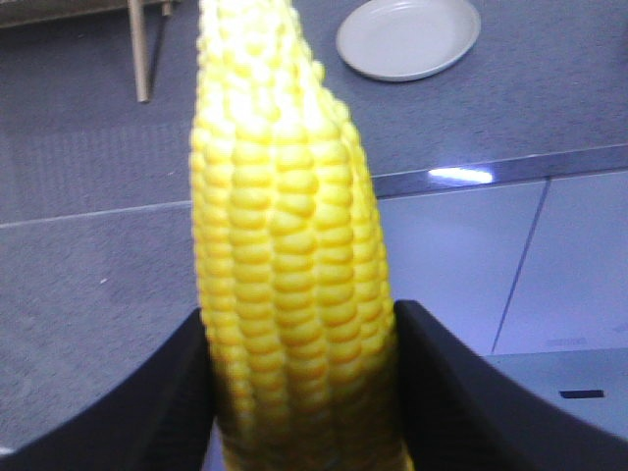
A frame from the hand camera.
> I want to know how far the spot at (162, 309) is from the camera.
roughly 560 millimetres
> The spot at (506, 427) — depth?
roughly 67 millimetres
> What's the depth of the spot at (155, 130) in this frame?
roughly 758 millimetres
> At what distance from the camera does the spot at (32, 62) appear?
roughly 930 millimetres
> Would the spot at (131, 397) be more than 48 millimetres from the camera in this shot?
yes
> How much deeper does the spot at (569, 399) sit in the image than the spot at (343, 347)?
roughly 1197 millimetres
